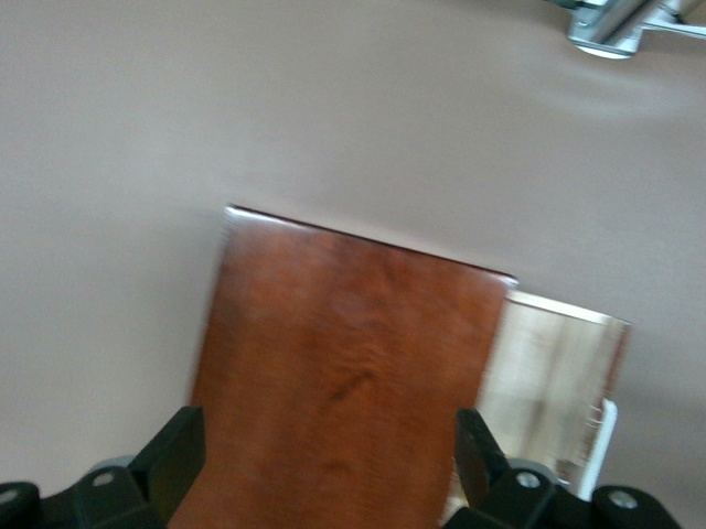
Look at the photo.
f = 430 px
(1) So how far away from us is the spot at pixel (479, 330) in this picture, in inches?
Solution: It's roughly 14.4 inches from the lens.
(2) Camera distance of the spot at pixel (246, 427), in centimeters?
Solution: Looks like 39.1 centimeters.
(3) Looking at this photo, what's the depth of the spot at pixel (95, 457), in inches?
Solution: The spot at pixel (95, 457) sits about 25.2 inches away.
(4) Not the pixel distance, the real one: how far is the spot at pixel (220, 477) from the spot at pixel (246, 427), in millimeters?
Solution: Approximately 57 millimeters.
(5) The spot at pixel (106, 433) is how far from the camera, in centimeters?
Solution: The spot at pixel (106, 433) sits about 63.5 centimeters away.
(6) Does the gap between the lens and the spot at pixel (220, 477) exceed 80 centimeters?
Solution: no
